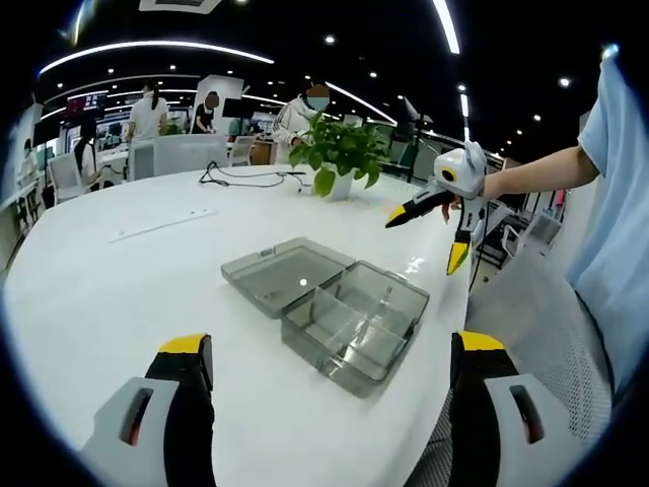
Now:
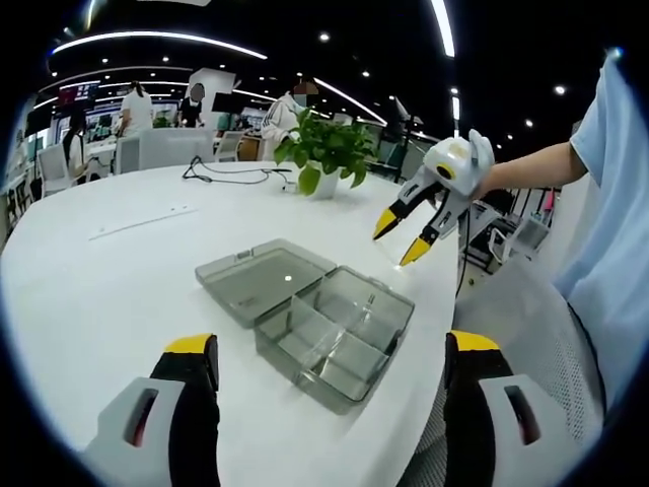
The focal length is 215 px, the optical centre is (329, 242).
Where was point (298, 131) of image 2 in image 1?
[312, 134]
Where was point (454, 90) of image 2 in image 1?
[462, 87]
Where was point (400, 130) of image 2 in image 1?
[410, 129]
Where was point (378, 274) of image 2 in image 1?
[394, 268]
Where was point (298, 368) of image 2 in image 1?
[324, 353]
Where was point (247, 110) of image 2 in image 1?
[257, 114]
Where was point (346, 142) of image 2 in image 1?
[358, 144]
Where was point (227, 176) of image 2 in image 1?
[244, 179]
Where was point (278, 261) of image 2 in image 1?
[299, 258]
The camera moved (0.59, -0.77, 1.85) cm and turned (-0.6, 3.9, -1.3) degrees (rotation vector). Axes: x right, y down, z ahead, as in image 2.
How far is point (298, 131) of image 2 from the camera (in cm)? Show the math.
Same point in image 1: (312, 134)
Lens distortion: too large to triangulate
Estimated depth ≈ 65.0 cm
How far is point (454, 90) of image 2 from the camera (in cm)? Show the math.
Same point in image 1: (462, 87)
Lens distortion: too large to triangulate
Estimated depth ≈ 285.0 cm
